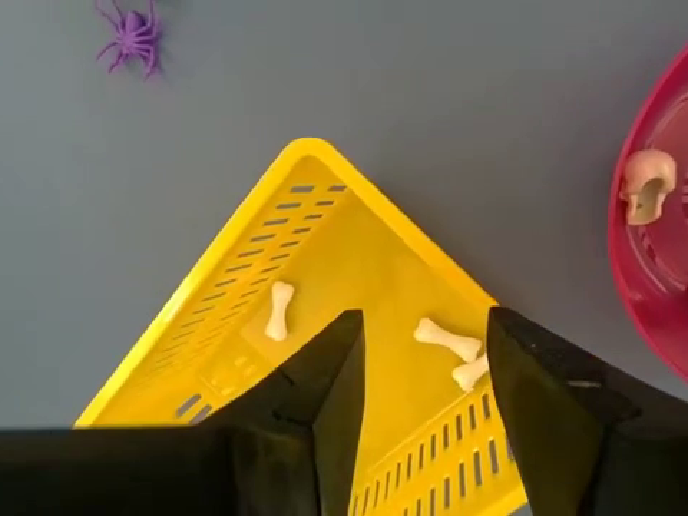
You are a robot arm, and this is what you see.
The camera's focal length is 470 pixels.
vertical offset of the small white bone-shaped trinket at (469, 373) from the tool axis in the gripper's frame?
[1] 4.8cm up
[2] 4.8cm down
2
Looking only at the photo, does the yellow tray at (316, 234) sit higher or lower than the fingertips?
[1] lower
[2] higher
2
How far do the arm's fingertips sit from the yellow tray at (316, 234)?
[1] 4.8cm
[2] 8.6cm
2
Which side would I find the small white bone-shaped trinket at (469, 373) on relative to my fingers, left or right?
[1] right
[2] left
1
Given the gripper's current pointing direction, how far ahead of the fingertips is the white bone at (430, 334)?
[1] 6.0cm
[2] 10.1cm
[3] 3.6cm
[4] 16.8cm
1
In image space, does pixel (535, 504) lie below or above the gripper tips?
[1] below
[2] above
1
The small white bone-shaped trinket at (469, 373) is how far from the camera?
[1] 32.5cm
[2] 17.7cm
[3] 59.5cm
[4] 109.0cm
2
